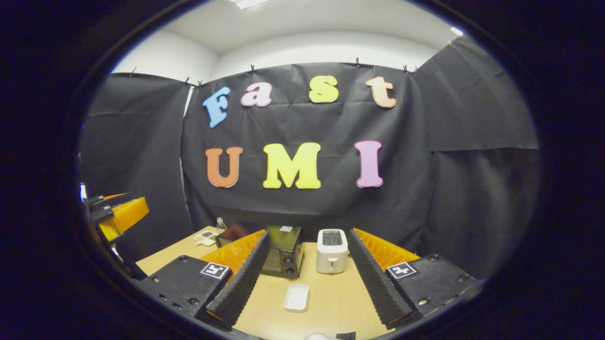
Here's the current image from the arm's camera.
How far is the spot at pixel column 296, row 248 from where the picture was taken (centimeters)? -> 49 centimeters
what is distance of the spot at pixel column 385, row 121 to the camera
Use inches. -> 31 inches
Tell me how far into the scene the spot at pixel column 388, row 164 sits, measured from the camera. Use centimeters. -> 80 centimeters
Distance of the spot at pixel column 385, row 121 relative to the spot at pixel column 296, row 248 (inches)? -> 35 inches
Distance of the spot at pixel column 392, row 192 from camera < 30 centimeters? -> no
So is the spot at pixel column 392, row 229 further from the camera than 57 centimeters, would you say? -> yes
